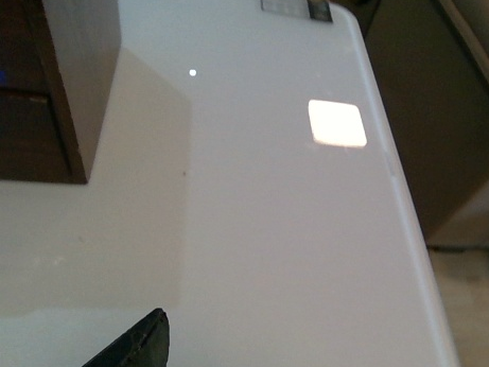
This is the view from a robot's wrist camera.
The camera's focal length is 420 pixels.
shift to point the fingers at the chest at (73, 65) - left by 205 millimeters and up by 12 millimeters
